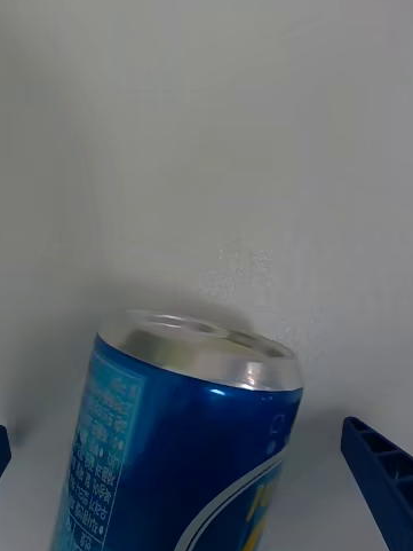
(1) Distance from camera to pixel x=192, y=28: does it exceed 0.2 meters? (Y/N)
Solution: N
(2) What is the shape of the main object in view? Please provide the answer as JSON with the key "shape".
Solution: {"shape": "cylindrical"}
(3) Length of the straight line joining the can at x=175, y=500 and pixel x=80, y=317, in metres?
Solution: 0.066
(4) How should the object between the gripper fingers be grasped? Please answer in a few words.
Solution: Gently around its sides, without crushing.
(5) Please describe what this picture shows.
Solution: The picture shows a blue drink can with a silver top against a plain, pale grey surface, with parts of dark blue gripper fingers visible at the left and right edges.
